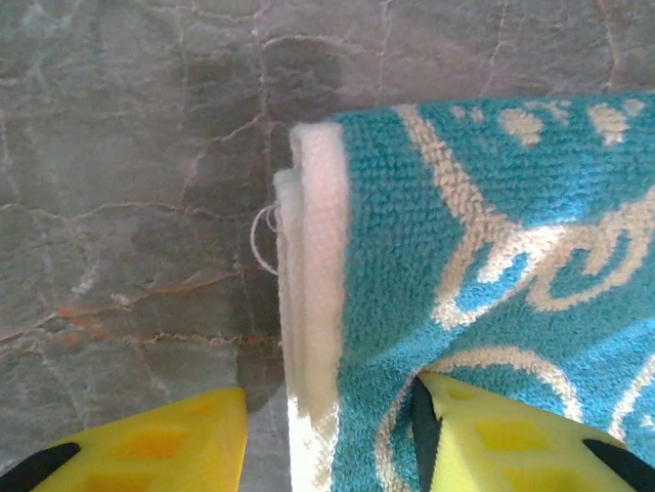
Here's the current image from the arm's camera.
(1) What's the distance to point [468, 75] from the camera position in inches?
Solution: 3.1
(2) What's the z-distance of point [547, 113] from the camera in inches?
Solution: 3.1
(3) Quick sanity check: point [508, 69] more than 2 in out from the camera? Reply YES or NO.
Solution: YES
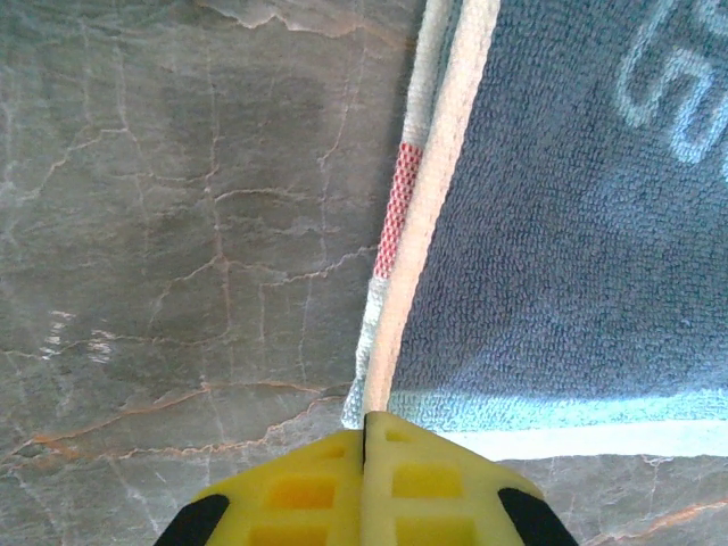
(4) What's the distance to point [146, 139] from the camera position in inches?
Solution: 3.3
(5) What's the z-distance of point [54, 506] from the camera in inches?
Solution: 4.1
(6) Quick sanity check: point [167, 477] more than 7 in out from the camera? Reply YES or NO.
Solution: NO
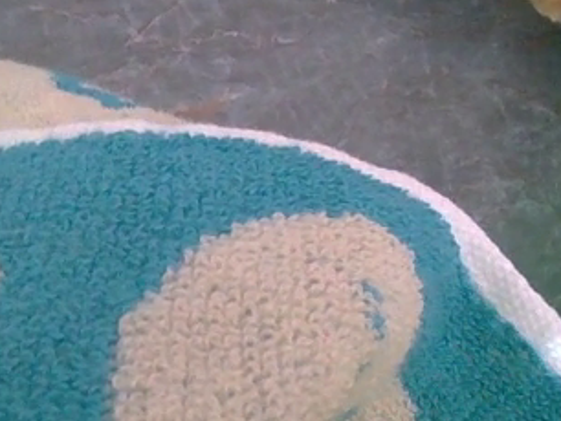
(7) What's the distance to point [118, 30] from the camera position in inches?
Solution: 15.5
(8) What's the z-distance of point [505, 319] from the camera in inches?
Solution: 3.7
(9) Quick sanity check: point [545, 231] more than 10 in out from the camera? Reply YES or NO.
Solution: YES
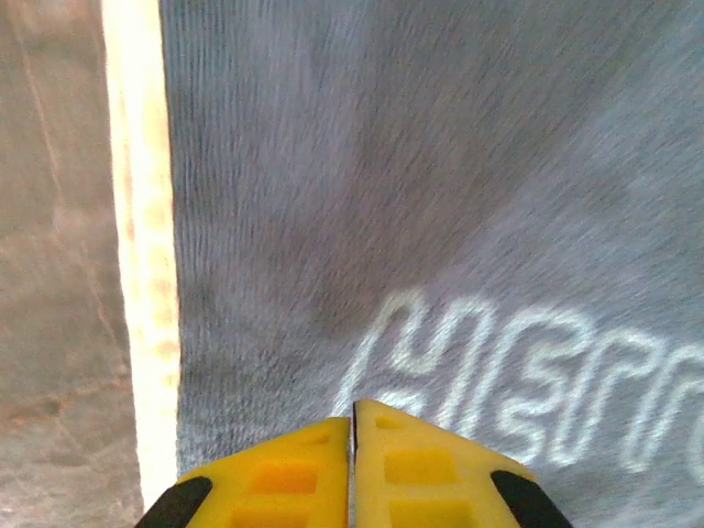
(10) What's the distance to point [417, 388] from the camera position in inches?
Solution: 4.7
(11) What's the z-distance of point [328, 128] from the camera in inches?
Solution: 3.7
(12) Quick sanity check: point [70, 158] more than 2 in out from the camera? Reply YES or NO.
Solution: YES
